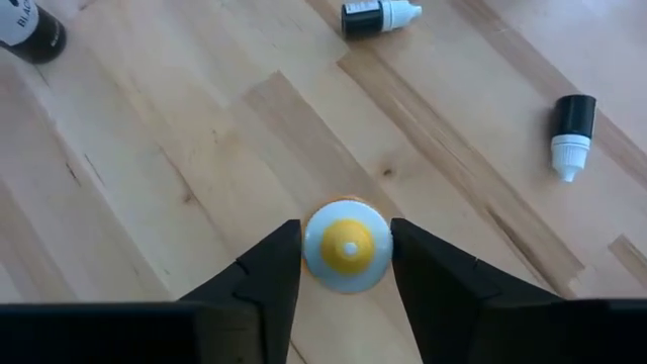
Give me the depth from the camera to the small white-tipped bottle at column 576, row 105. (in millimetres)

179 millimetres.

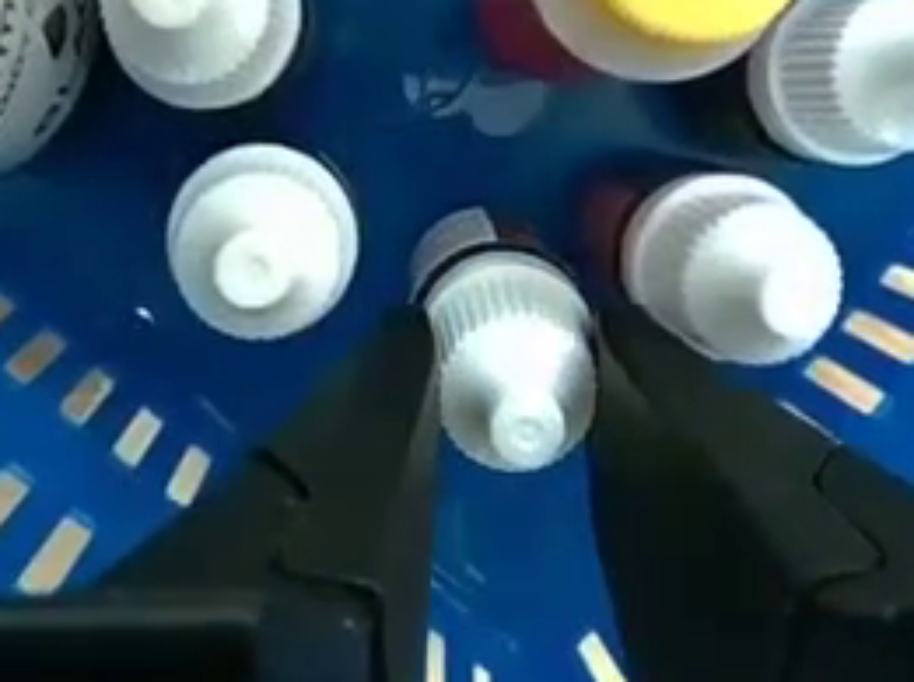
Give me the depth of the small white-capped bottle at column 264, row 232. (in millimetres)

95 millimetres.

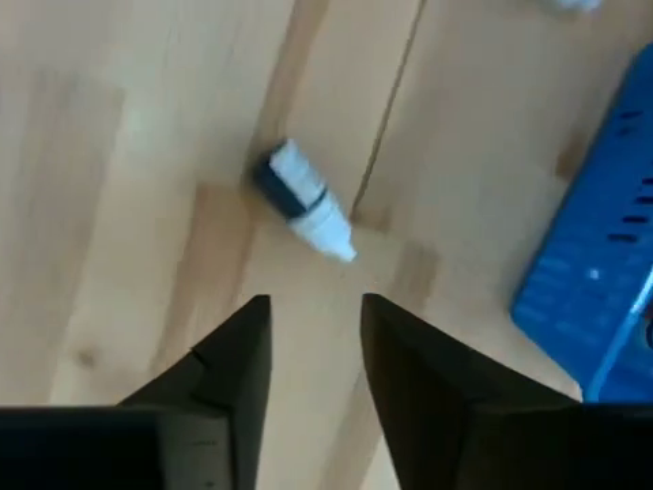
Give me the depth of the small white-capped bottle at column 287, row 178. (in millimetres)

141 millimetres.

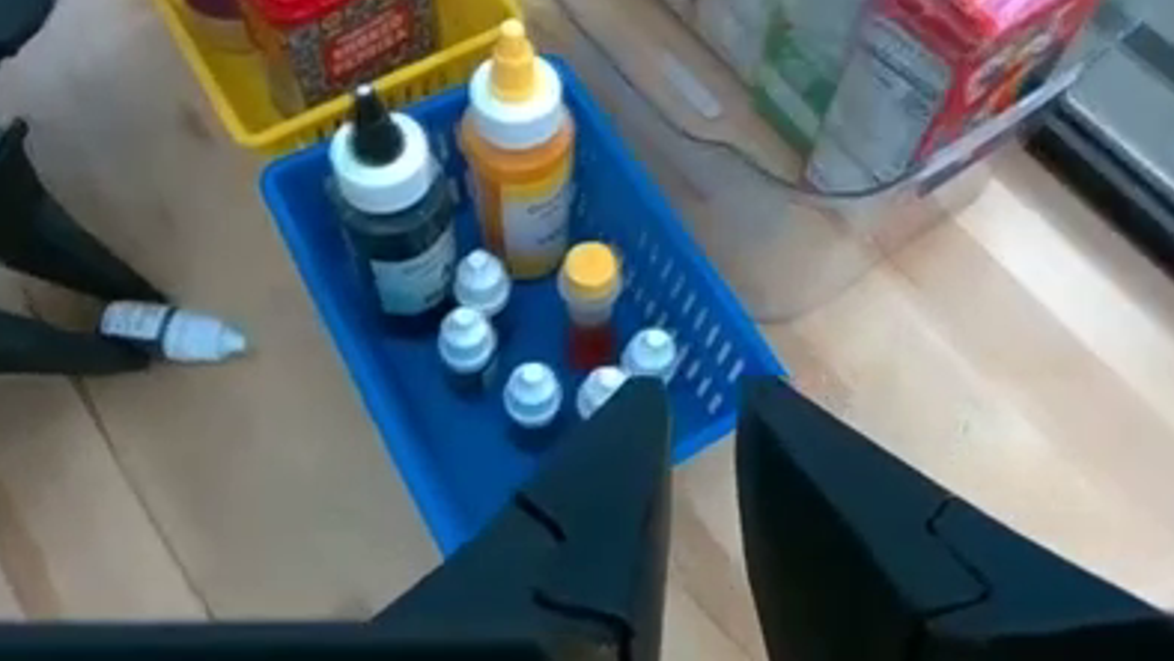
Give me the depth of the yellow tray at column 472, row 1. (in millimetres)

379 millimetres.

